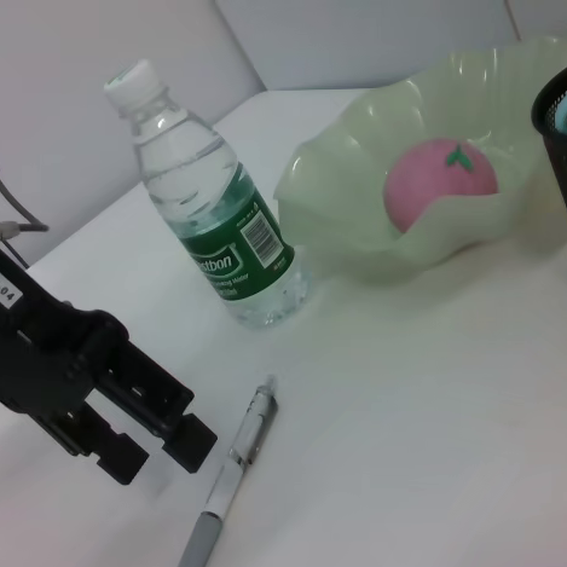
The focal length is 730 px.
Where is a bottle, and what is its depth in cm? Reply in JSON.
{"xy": [202, 192], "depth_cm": 42.8}
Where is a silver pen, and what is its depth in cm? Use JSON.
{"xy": [261, 411], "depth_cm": 40.4}
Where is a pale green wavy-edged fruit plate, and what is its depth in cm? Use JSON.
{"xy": [476, 97], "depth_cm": 52.1}
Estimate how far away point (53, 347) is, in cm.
31.3
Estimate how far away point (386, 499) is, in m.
0.33
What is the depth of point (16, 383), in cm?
31.6
